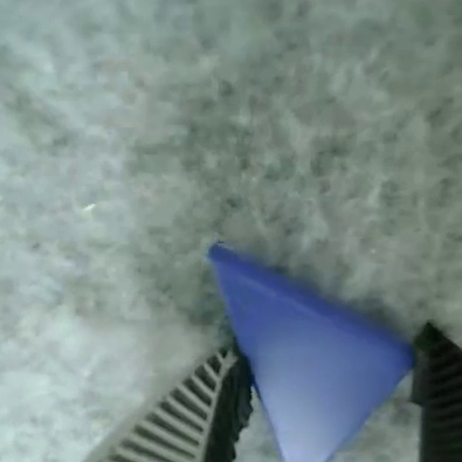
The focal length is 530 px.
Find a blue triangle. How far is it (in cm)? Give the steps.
Location: (325, 365)
Opposite edges: (251, 369), (371, 324)
Size in pixels = √((371 - 251)² + (369 - 324)²) = 128 px
Real size ≈ 2.6 cm
Depth = focal length · real size / size in pixels = 530 · 2.6 / 128 = 10.8 cm
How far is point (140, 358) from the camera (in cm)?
11.1
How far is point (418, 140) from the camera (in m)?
0.086
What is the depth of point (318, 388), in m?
0.110
